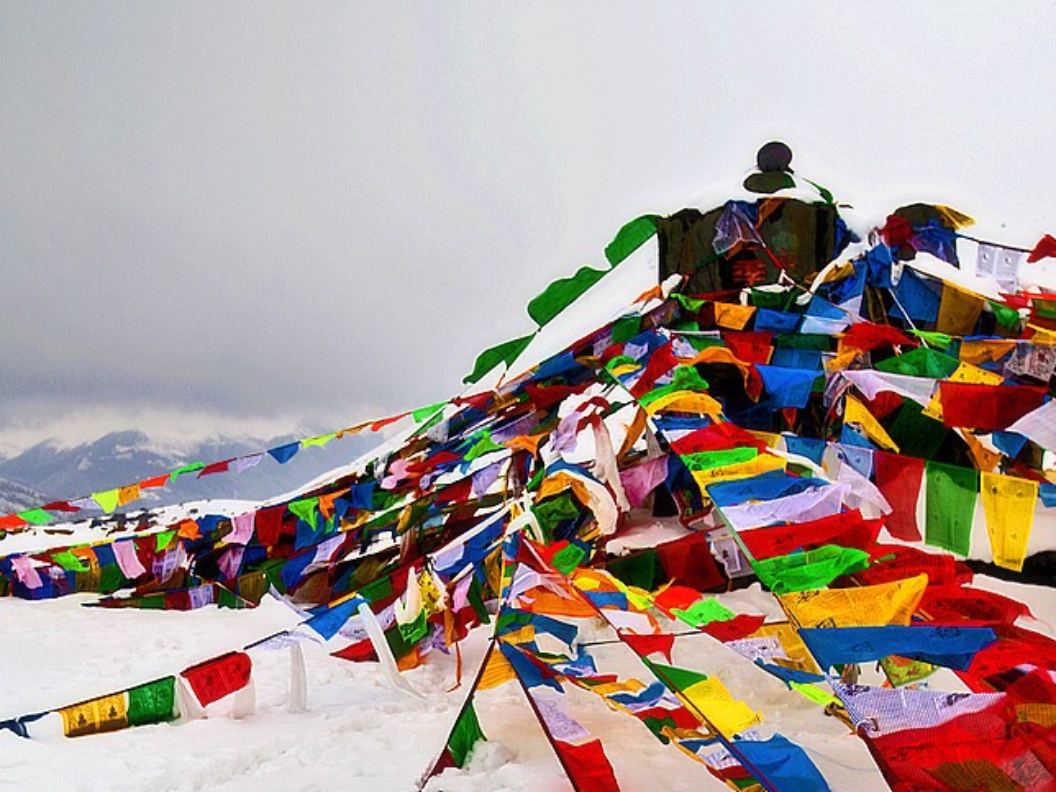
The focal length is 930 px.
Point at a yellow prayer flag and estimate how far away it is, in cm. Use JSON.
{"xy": [856, 604], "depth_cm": 228.0}
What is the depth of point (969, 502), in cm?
238.6
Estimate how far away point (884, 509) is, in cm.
265.4
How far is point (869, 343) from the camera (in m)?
3.317
